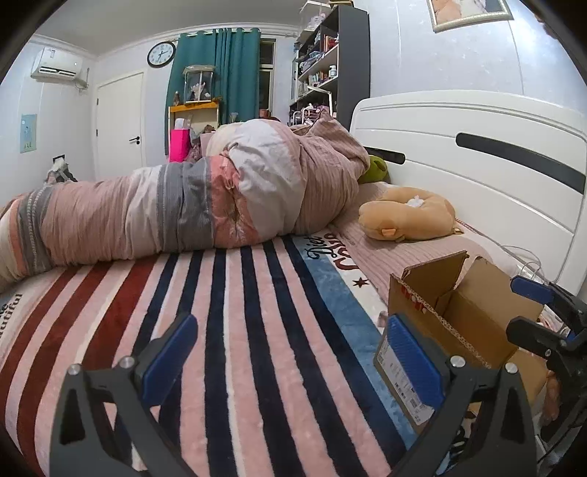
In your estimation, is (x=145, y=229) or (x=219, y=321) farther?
(x=145, y=229)

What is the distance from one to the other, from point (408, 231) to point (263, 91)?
9.463ft

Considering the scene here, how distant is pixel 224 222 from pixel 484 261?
1.932ft

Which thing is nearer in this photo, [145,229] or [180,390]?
[180,390]

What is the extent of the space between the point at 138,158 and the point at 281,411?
3.299 metres

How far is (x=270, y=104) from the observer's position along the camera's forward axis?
251.2 cm

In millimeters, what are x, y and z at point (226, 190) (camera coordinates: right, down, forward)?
(-177, -152, 566)

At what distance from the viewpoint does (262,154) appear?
53.3 cm

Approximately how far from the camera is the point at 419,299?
184mm

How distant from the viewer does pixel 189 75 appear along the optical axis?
1.895 m

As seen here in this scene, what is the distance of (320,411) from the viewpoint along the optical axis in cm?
23.7

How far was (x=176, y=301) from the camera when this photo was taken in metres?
0.419

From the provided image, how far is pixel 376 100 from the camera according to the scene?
1.038 metres

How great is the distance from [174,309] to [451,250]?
0.610 meters

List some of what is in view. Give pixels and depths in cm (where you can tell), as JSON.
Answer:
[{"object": "white headboard", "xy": [477, 154]}, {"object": "tan plush toy", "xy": [407, 216], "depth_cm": 49.9}, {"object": "rolled duvet", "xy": [183, 206], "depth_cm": 52.4}, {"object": "striped blanket", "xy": [235, 315], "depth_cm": 39.8}]

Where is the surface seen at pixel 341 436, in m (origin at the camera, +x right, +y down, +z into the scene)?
(0.059, 0.232, 0.200)

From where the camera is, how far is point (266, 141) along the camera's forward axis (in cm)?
54.1
